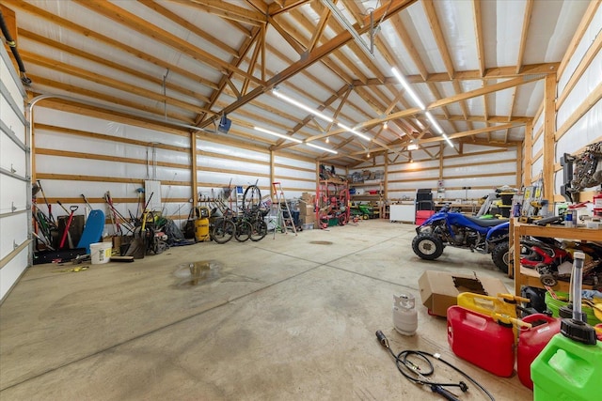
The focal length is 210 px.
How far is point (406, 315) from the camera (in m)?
1.734
